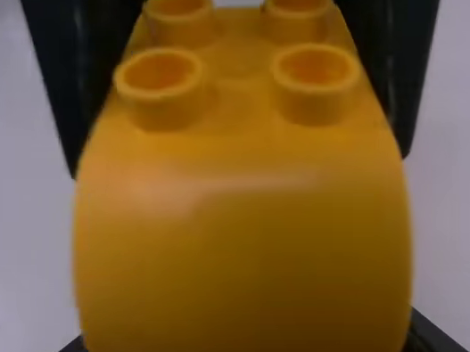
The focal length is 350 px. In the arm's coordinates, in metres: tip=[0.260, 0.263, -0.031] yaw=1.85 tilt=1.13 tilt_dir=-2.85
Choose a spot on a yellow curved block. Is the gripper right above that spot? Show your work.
Yellow curved block: at (243, 267)
Going straight down, the gripper lands at: (263, 311)
Gap right in the image ≈ 0.001 m
Gap up in the image ≈ -0.016 m, after correcting for the viewing angle (in raw pixels, the point is above the landing spot)
Image right, in the arm's axes = (cos(yaw), sin(yaw)) = (cos(1.85), sin(1.85)) = (-0.276, 0.961)
Image up, in the arm's axes = (-sin(yaw), cos(yaw)) = (-0.961, -0.276)
Move = gap right × image right + gap up × image up = 0.001 × (-0.276, 0.961) + (-0.016) × (-0.961, -0.276) = (0.015, 0.005) m
Goal = tip + move = (0.260, 0.263) + (0.015, 0.005) = (0.275, 0.268) m
Length of the move = √(0.015² + 0.005²) = 0.016 m
Lined up (within 0.02 m)? 0.016 < 0.02, so yes
